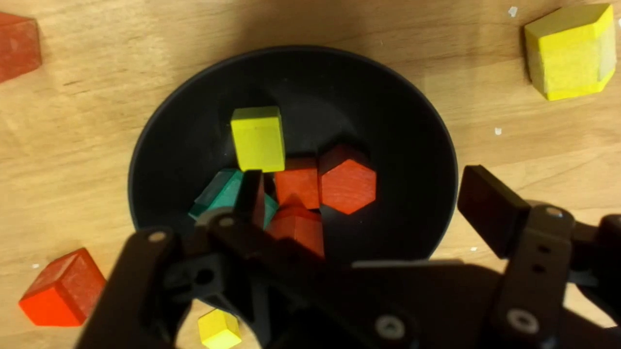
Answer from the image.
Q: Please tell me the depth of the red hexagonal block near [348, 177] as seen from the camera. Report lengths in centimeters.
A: It's about 21.9 cm away.
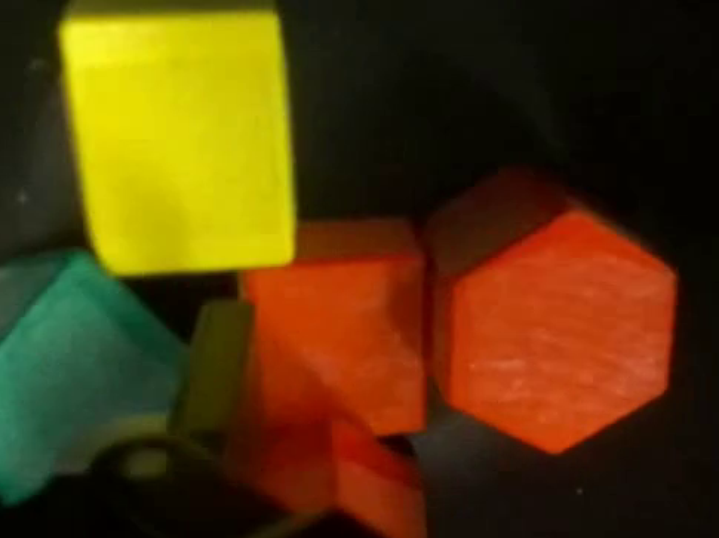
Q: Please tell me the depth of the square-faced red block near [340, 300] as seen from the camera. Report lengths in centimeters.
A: It's about 17.4 cm away.
